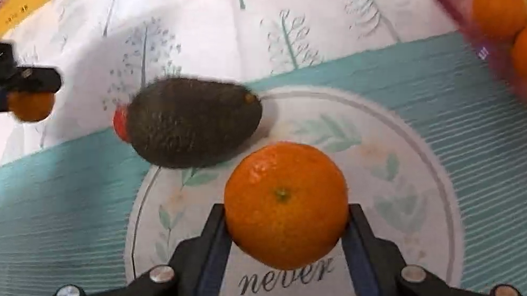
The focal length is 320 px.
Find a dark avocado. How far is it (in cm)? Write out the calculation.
Pixel: (183, 123)
Opposite edges: (187, 167), (198, 79)
Size in the image = √((198 − 187)² + (167 − 79)²) = 89 px
True size ≈ 5.1 cm
Distance = focal length × true size / size in the image = 320 × 5.1 / 89 = 18.3 cm
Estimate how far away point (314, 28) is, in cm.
25.2
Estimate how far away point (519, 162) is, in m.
0.163
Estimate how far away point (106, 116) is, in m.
0.251
